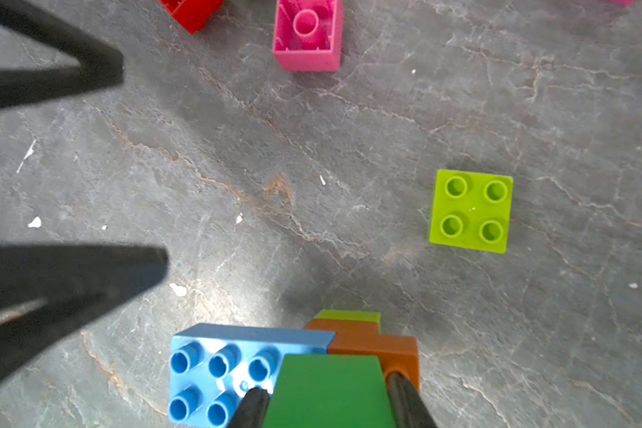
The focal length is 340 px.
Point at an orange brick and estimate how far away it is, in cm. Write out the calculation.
Pixel: (374, 342)
Edge pixels: (335, 334), (418, 364)
Span in the image = sqrt((418 - 335)^2 + (364 - 334)^2) = 88 px
True span: about 3.4 cm
Depth = focal length * true span / span in the image = 340 * 3.4 / 88 = 13.1 cm
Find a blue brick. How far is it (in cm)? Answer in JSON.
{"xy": [218, 371], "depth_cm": 12.6}
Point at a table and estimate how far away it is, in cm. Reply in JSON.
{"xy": [582, 326], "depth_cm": 15.3}
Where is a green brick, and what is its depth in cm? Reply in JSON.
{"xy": [329, 418], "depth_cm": 7.9}
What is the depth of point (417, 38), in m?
0.178
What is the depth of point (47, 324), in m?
0.088
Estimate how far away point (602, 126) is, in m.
0.156
